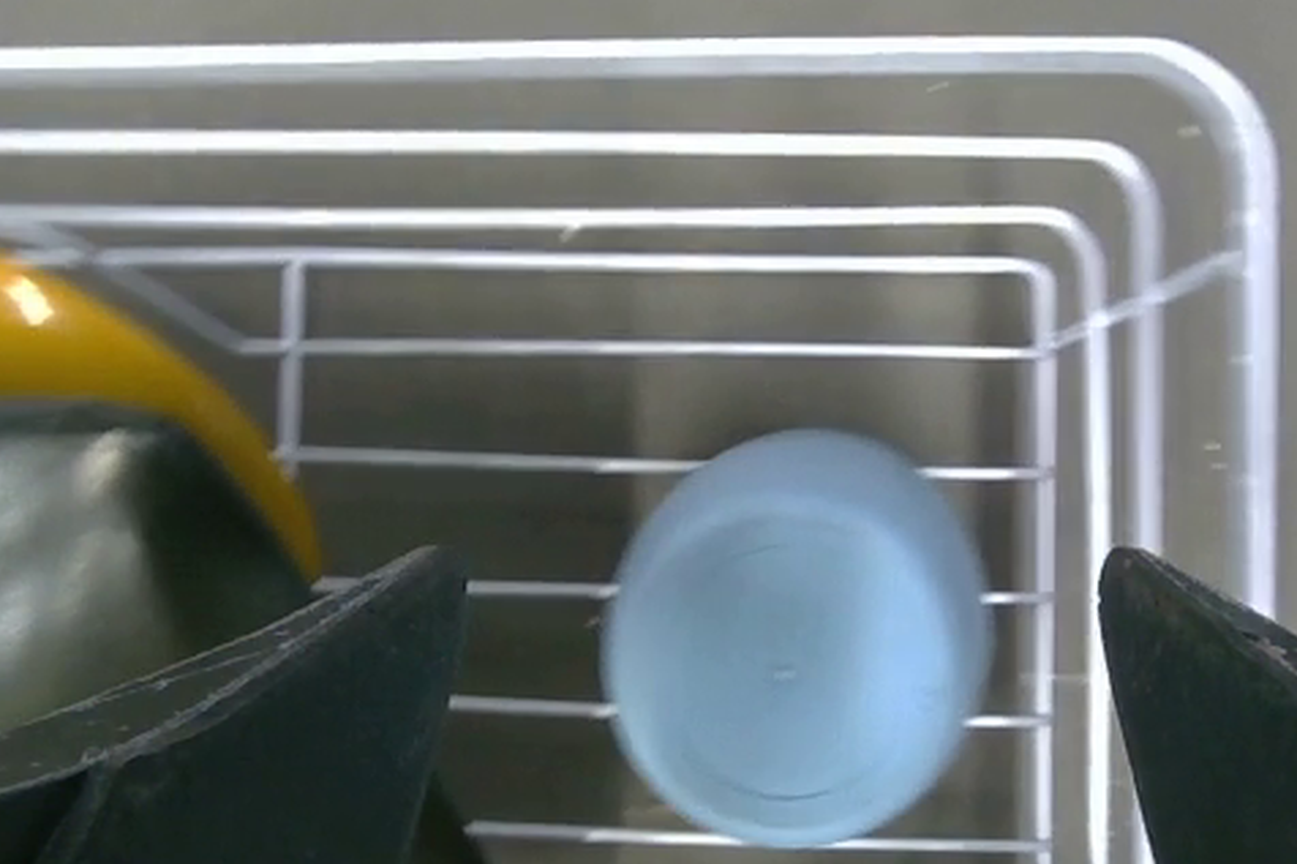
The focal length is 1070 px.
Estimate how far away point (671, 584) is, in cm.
16.0
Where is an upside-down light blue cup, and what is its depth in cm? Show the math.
Location: (797, 636)
Edges: (742, 840), (855, 436)
Apparent size = √((855 - 742)² + (840 - 436)²) = 420 px
True size ≈ 6.5 cm
Depth = focal length × true size / apparent size = 1070 × 6.5 / 420 = 16.6 cm
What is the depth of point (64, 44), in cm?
30.5
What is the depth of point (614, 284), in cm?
29.0
